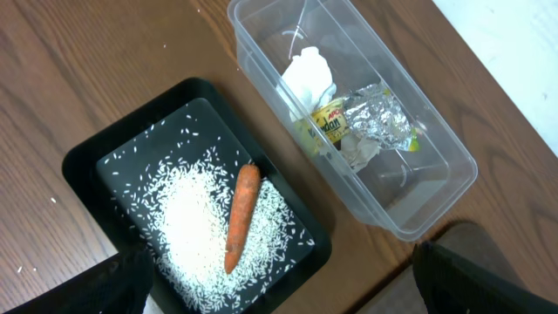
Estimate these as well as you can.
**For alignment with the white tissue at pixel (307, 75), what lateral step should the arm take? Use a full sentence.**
To be in line with the white tissue at pixel (307, 75), the fingertips should slide 3.5 cm to the right.

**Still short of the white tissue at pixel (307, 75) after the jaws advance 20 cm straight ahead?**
Yes.

